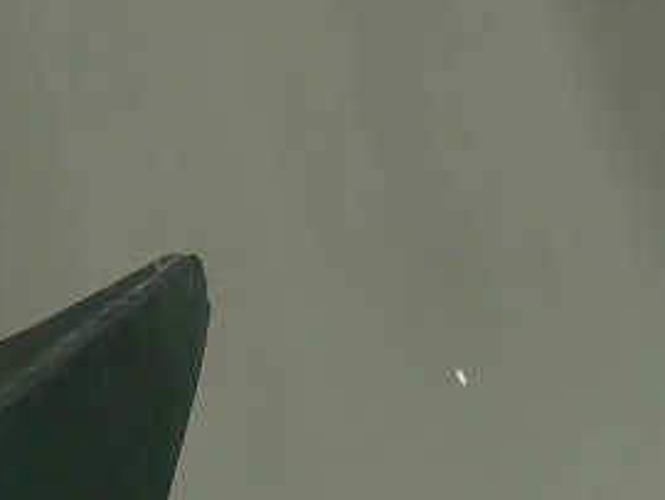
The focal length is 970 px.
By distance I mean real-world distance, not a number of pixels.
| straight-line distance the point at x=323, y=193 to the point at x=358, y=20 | 98mm |
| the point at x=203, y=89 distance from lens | 478mm |
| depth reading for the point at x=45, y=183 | 451mm |
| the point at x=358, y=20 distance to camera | 509mm |
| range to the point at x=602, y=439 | 504mm |
